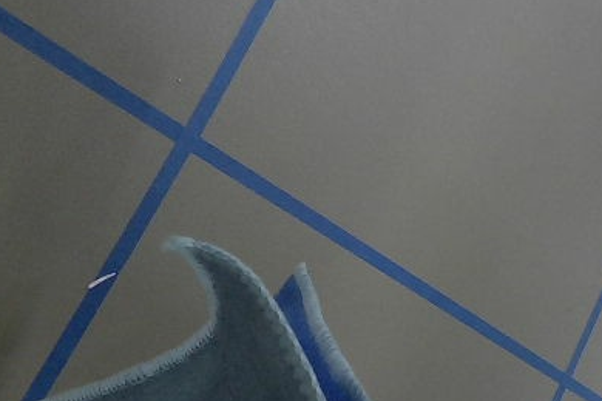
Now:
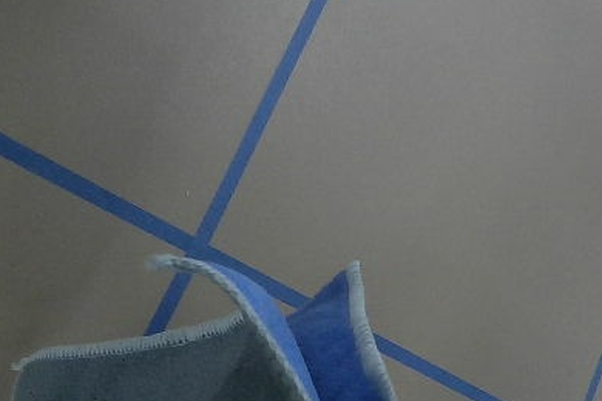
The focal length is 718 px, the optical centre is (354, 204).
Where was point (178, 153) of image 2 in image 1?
[172, 36]
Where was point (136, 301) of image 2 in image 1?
[122, 189]
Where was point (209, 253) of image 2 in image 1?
[199, 146]
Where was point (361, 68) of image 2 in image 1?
out of view
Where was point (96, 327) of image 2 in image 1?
[78, 213]
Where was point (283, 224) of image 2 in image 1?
[280, 123]
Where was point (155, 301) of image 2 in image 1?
[141, 191]
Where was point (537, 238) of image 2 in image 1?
[544, 165]
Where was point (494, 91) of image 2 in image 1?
[510, 6]
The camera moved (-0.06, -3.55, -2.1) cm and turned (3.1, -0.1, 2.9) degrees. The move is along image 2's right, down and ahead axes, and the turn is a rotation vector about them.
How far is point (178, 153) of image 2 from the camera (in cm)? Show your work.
In image 1: (172, 36)
Lens distortion: small
With the camera's turn undone = (172, 36) rotated by (-3.1, 0.1, -2.9) degrees = (168, 86)
Disparity in y = 86 − 153 = -67 px
Pixels from centre = 86 − 204 = -118 px
Depth = (focal length × move down − pixels from centre × move ahead) / disparity = (718 × (-3.55) − (-118) × (-2.1)) / (-67) = (-2548.9 − 247.8) / (-67) = -2796.7 / (-67) = 41.7 cm
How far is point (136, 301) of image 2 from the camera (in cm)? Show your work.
In image 1: (122, 189)
Lens distortion: small
With the camera's turn undone = (122, 189) rotated by (-3.1, 0.1, -2.9) degrees = (124, 240)
Disparity in y = 240 − 301 = -61 px
Pixels from centre = 240 − 204 = 36 px
Depth = (focal length × move down − pixels from centre × move ahead) / disparity = (718 × (-3.55) − 36 × (-2.1)) / (-61) = (-2548.9 − (-75.6)) / (-61) = -2473.3 / (-61) = 40.5 cm
